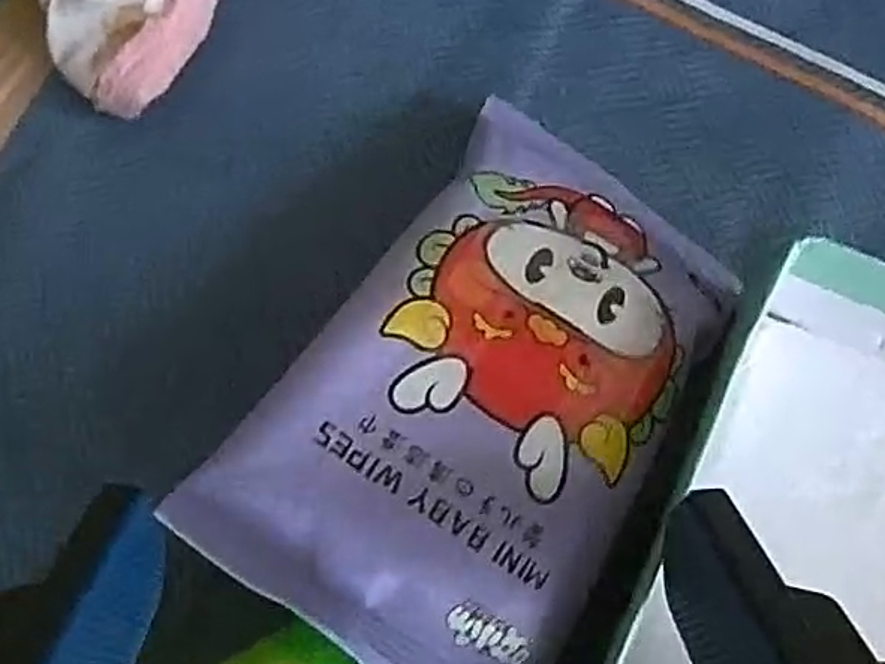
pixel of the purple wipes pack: 481,399
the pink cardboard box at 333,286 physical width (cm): pink cardboard box not found
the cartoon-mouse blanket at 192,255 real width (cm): not in view
